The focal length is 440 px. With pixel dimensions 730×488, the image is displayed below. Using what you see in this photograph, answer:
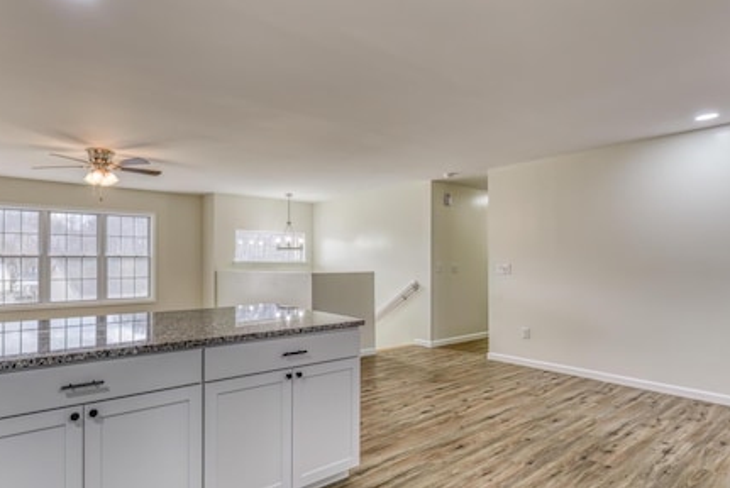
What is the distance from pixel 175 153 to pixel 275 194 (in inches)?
122

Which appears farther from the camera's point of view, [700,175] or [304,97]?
[700,175]

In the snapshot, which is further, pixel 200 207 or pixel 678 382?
pixel 200 207

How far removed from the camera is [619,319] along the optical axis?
15.5ft

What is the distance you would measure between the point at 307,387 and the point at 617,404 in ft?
10.2

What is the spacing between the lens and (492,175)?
5.84 metres

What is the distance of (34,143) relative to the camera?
161 inches

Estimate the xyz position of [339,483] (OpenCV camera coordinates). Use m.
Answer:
(-0.16, 1.38, 2.50)

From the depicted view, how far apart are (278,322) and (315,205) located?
21.8ft

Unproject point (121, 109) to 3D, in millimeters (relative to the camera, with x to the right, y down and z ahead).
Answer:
(-1882, -1034, 3262)

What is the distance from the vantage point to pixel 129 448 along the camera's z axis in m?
1.71

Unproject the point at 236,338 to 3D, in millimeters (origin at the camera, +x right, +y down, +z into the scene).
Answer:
(-611, 441, 2018)

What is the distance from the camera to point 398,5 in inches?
82.1

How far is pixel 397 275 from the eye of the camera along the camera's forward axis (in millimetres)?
7043

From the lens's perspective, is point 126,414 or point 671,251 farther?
point 671,251

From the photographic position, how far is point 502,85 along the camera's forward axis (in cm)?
308

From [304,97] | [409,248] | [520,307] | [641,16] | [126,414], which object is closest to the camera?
[126,414]

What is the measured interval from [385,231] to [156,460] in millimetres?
5760

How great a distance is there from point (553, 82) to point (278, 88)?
1812 millimetres

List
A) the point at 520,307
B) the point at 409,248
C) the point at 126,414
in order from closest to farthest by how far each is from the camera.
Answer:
the point at 126,414
the point at 520,307
the point at 409,248

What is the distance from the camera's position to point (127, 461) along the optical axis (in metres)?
1.70

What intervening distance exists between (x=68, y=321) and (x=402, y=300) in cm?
515

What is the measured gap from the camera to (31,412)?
1.49 m
